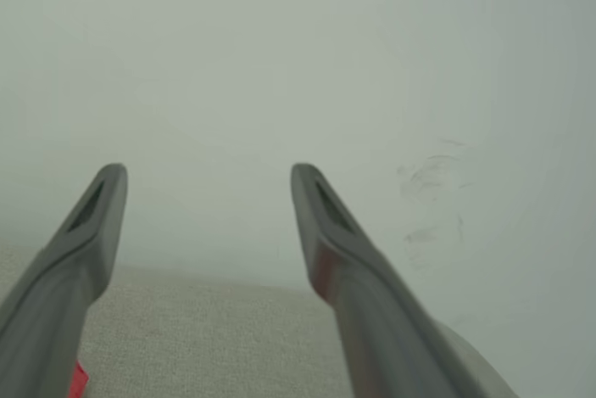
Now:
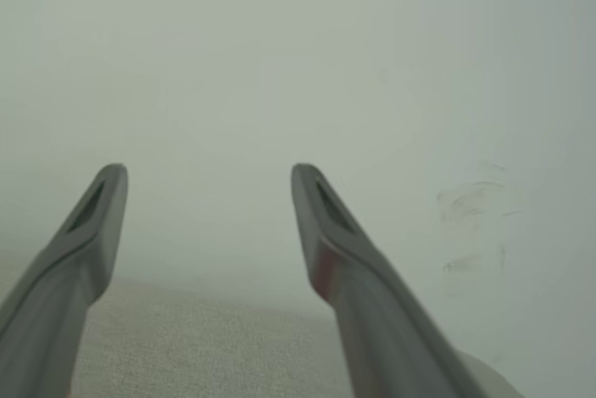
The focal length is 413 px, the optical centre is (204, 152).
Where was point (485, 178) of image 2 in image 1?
[441, 152]
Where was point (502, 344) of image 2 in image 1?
[463, 309]
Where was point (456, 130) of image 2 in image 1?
[412, 107]
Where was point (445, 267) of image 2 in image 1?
[407, 238]
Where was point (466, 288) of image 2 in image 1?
[428, 258]
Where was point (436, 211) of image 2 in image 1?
[396, 186]
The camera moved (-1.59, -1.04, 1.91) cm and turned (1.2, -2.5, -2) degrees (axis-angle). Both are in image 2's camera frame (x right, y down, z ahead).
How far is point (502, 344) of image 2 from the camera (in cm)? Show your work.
Match in image 1: (463, 309)
Lens distortion: too large to triangulate
Estimated depth ≈ 59.0 cm
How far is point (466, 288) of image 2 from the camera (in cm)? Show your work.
Match in image 1: (428, 258)
Lens distortion: too large to triangulate
Estimated depth ≈ 57.3 cm
